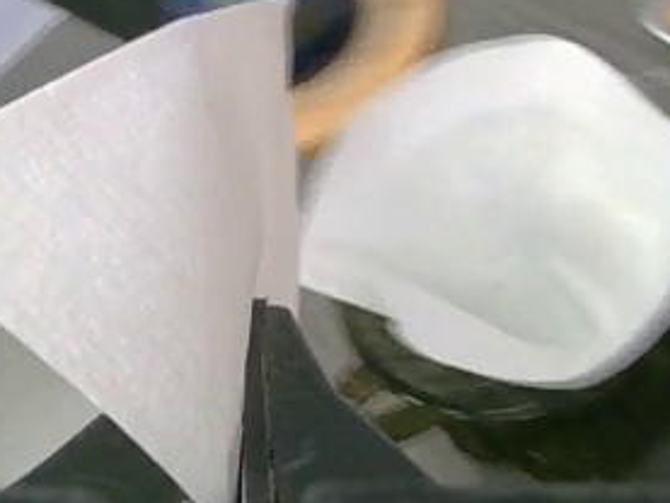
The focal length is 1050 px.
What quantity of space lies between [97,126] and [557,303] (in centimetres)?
24.4

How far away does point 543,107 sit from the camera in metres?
0.310

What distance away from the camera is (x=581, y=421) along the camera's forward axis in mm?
328

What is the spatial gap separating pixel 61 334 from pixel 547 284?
0.257m

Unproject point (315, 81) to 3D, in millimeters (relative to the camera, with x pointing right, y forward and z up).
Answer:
(-9, 412, 68)

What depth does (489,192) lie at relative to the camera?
33.4 cm

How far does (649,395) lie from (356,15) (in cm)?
18.4

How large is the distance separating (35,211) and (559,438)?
0.250m

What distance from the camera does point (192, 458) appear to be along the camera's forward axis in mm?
88

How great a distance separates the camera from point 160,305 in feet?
0.362

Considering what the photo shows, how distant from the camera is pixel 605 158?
298mm

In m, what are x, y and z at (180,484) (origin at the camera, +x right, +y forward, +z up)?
(-0.012, 0.081, -0.018)

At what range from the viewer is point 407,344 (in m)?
0.263

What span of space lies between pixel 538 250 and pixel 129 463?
0.876 ft

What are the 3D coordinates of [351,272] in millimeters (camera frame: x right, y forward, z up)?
(4, 293, -5)

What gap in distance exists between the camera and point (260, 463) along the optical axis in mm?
88

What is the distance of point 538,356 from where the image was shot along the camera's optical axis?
0.258 meters
